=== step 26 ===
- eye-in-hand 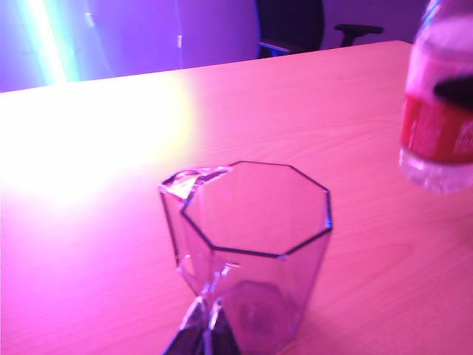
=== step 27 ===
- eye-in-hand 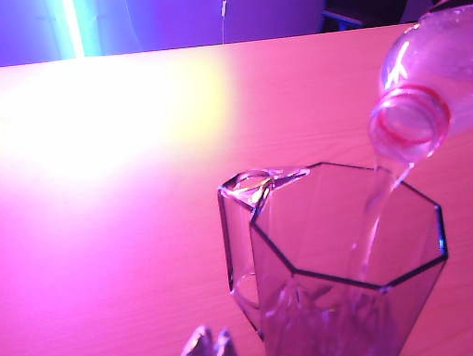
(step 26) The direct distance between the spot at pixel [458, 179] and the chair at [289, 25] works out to 150.3 cm.
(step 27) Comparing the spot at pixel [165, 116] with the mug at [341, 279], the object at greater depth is the spot at pixel [165, 116].
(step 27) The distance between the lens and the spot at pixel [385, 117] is 18.1 cm.
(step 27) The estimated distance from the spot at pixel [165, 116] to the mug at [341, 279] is 37.8 cm.
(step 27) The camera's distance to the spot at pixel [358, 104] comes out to 50.2 cm.
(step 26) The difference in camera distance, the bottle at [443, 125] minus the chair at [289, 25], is -134.1 cm.
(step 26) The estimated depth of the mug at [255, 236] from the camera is 23.7 cm.
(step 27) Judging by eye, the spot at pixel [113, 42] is 173.3 cm from the camera.
